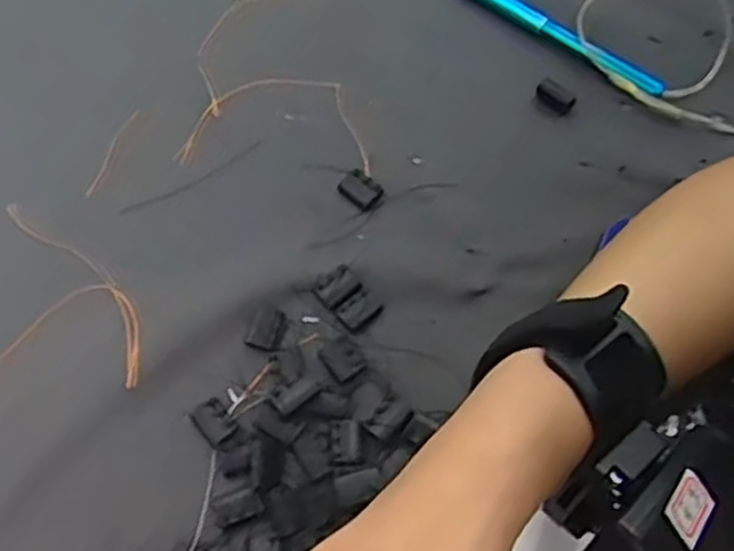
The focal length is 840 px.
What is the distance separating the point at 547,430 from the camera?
0.240 meters

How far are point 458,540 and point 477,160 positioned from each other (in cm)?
25.7

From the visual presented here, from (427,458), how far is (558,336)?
0.057 meters

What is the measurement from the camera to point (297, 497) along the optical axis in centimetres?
35.1

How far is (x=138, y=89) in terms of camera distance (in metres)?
0.523

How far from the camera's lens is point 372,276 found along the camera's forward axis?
39.9cm

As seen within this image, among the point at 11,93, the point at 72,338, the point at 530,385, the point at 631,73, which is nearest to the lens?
the point at 530,385

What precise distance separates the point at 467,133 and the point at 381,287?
101mm

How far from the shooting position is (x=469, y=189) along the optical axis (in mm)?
425

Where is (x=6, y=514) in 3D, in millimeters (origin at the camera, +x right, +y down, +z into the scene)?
(-171, 113, 394)

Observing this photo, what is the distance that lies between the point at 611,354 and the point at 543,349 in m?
0.021

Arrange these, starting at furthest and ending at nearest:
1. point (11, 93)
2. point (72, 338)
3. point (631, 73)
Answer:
point (11, 93), point (631, 73), point (72, 338)

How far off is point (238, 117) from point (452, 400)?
0.627 ft

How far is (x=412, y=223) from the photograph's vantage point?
16.45 inches

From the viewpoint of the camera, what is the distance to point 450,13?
0.479 m

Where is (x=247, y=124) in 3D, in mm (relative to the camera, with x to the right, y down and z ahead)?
(-64, -80, 445)

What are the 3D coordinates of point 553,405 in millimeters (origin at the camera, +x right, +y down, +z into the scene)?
(54, 38, 246)

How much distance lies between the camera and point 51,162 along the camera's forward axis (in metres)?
0.571

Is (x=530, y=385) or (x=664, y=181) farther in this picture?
(x=664, y=181)

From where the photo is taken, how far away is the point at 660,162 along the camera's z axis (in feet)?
1.395

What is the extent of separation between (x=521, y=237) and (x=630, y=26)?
0.146 meters

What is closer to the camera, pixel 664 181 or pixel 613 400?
pixel 613 400
